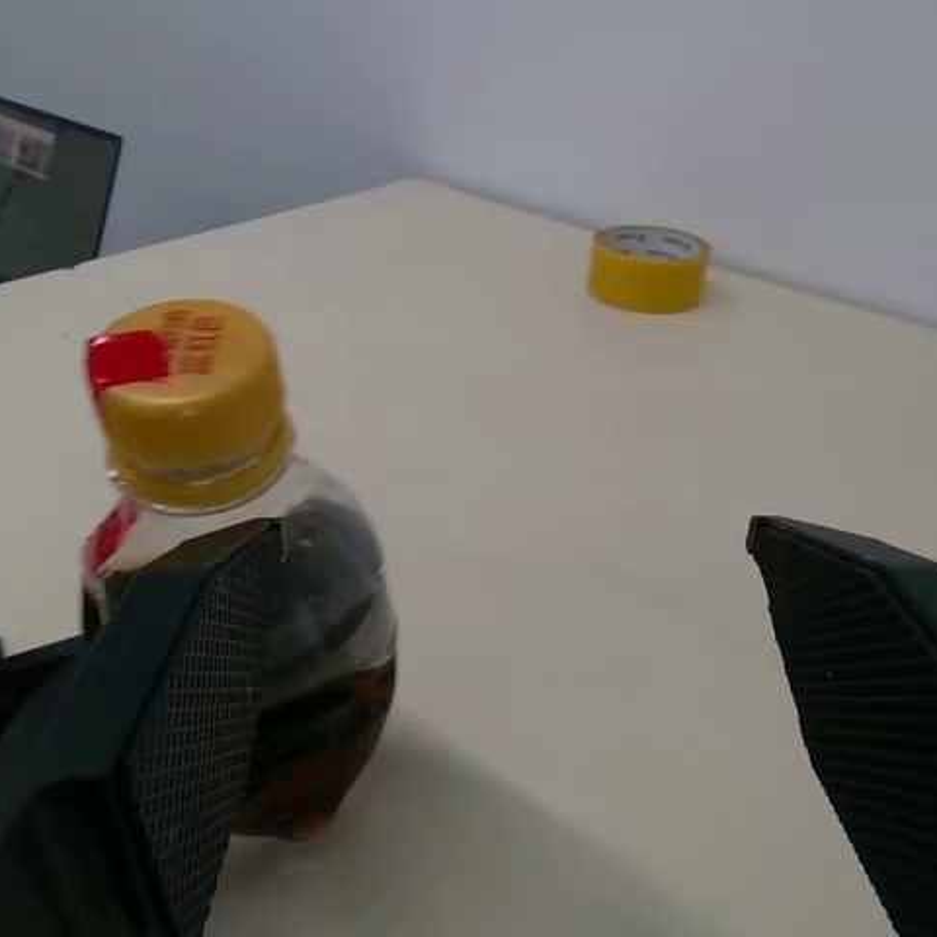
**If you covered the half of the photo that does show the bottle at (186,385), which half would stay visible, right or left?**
right

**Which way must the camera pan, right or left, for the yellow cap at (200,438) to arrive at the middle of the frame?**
left

